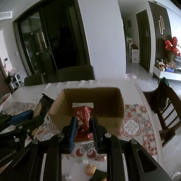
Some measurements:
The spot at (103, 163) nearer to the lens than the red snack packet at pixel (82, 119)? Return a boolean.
false
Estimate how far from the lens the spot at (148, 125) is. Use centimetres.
30.2 cm.
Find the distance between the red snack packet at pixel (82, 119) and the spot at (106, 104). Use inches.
Around 10.4 in.
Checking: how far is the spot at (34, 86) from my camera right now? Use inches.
The spot at (34, 86) sits about 32.4 in away.
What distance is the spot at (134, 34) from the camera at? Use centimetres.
The depth is 272.3 cm.
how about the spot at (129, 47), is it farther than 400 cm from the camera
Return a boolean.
false
